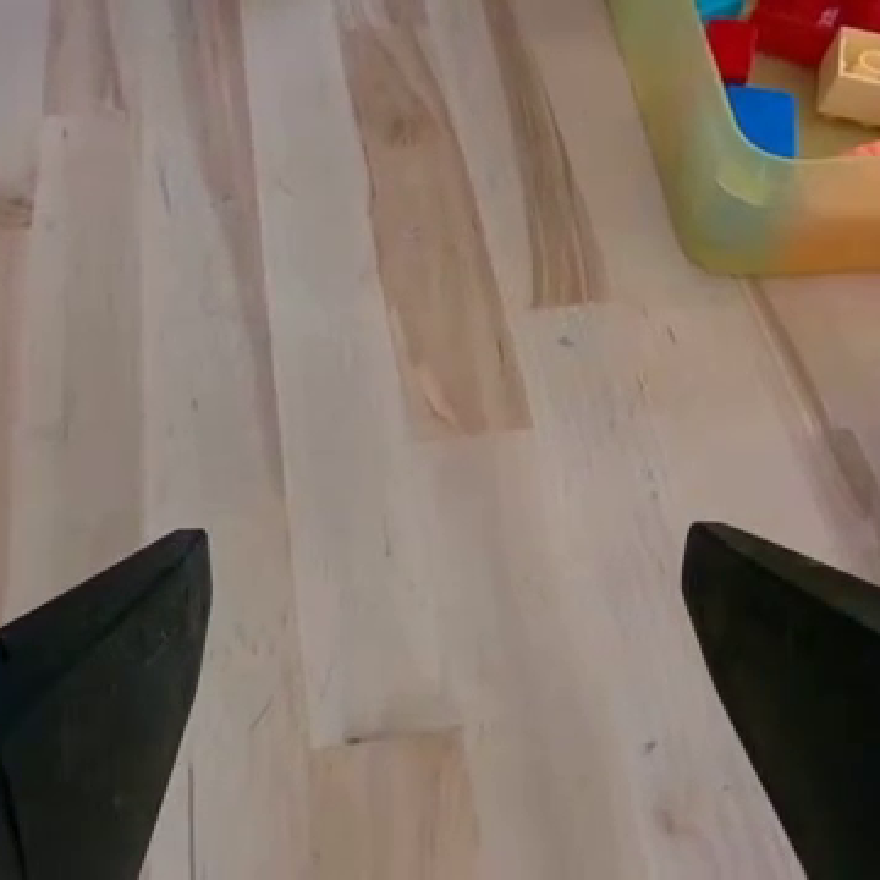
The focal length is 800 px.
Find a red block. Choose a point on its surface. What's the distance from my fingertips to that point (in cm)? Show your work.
Where the fingertips would meet: pixel (469, 571), depth ≈ 10.9 cm
Red block: pixel (793, 35), depth ≈ 35.0 cm
Ahead = object depth - fingertip depth = 35.0 - 10.9 = 24.1 cm
Right of the fingertips ≈ 16.8 cm
Down from the fingertips ≈ -19.7 cm
Total distance = √(ahead² + right² + down²) = √(24.1² + 16.8² + (-19.7)²) = 35.4 cm
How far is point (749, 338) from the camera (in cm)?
29.4
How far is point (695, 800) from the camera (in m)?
0.22
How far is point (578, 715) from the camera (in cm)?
23.3
